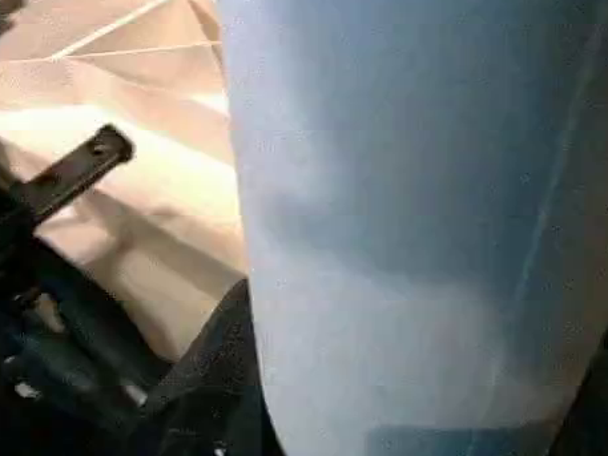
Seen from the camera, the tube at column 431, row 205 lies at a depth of 1.7 inches.
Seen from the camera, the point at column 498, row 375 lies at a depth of 2.0 inches.
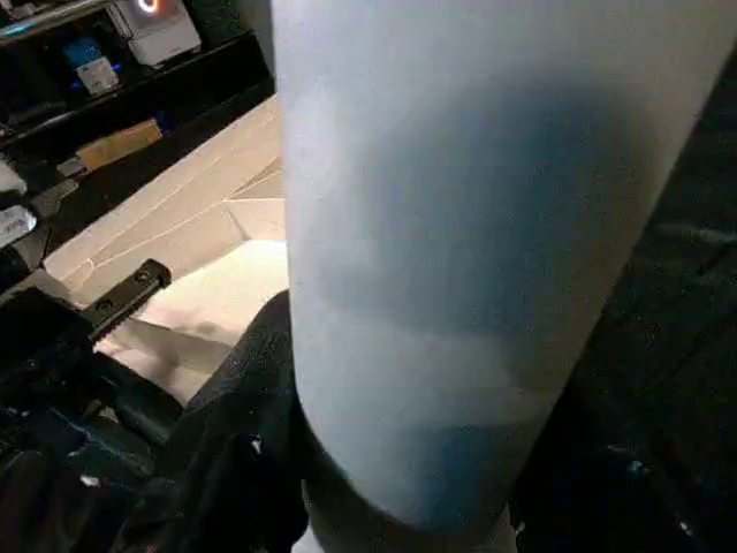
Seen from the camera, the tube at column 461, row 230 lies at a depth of 1.8 inches.
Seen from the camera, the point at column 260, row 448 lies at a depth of 2.5 inches.
